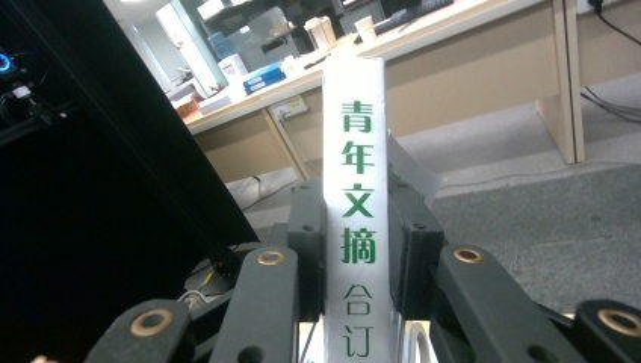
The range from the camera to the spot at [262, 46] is 456.5 cm.
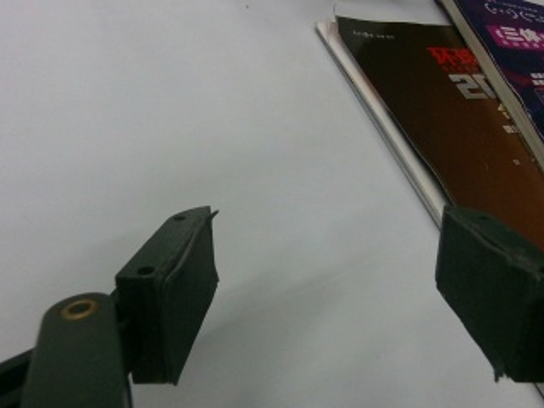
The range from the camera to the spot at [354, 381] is 12.0 cm.
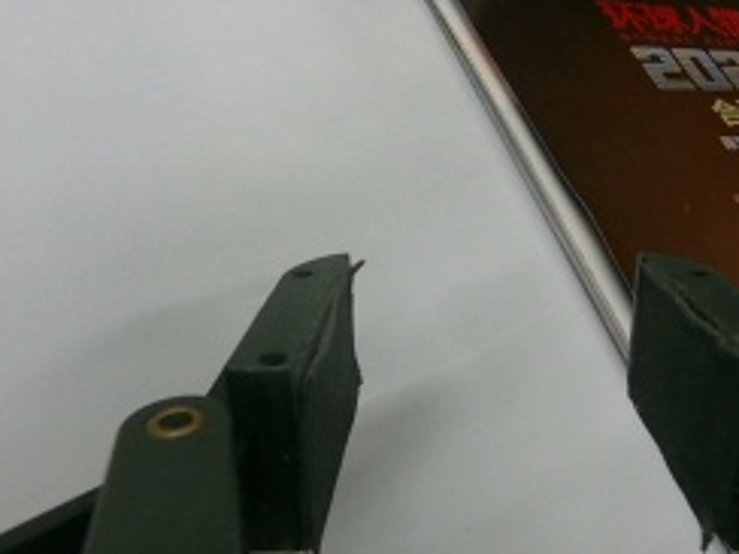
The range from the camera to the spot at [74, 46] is 17.2 cm.
